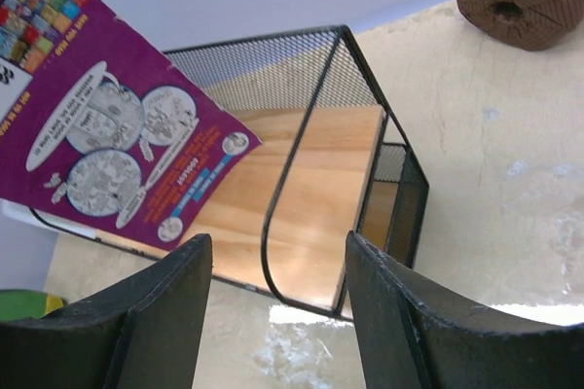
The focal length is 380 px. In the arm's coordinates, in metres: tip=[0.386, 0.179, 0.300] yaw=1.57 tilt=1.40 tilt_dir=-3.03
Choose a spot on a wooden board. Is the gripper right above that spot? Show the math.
Wooden board: pixel (316, 211)
Going straight down, the gripper lands at: (431, 334)
Gap right in the image: about -0.033 m
Gap up in the image: about 0.066 m
Image right, in the arm's axes = (cos(yaw), sin(yaw)) = (cos(1.57), sin(1.57)) = (0.001, 1.000)
Image up, in the arm's axes = (-sin(yaw), cos(yaw)) = (-1.000, 0.001)
Move = gap right * image right + gap up * image up = -0.033 * (0.001, 1.000) + 0.066 * (-1.000, 0.001) = (-0.066, -0.033) m
Target = tip + move = (0.386, 0.179) + (-0.066, -0.033) = (0.320, 0.146) m
Distance to move = sqrt((-0.066)^2 + (-0.033)^2) = 0.074 m
Lined up (within 0.02 m)? 0.074 >= 0.02, so no
